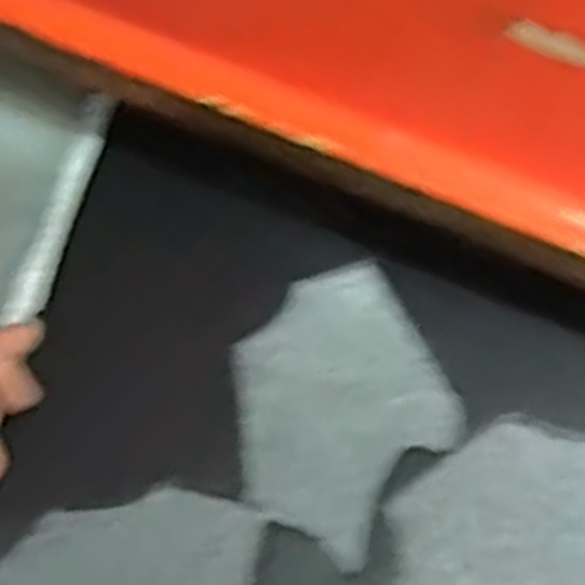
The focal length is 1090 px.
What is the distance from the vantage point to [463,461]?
0.509 m

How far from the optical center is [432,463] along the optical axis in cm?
50.9

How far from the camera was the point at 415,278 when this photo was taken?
601 mm

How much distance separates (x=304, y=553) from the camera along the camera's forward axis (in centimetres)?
47.9

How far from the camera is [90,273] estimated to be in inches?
21.25

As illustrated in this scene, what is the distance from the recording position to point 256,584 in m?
0.467

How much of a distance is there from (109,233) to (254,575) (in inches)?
7.42

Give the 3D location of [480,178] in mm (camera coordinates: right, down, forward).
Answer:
(93, -56, 531)

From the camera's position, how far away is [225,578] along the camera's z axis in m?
0.466

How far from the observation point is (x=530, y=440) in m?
0.519

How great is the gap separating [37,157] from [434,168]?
207mm

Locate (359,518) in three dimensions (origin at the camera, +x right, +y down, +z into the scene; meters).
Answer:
(0.031, 0.100, 0.491)

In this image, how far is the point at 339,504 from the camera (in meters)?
0.493

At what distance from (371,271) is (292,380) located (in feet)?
0.256

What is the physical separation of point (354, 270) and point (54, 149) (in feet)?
0.561

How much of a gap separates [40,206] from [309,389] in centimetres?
16.5

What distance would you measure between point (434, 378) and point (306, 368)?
6.3cm

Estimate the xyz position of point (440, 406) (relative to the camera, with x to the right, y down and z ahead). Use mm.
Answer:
(72, 55, 527)
